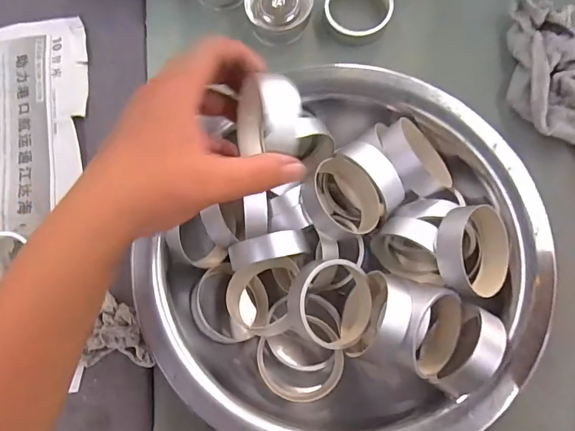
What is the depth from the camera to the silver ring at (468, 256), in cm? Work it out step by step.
Edge pixels: (480, 204), (480, 298)
True size across the line of sight: about 6.9 cm
Size in pixels = 298 - 204 = 94 px
Focal length: about 430 px
Distance from the camera = focal length * true size / size in pixels = 430 * 6.9 / 94 = 31.6 cm
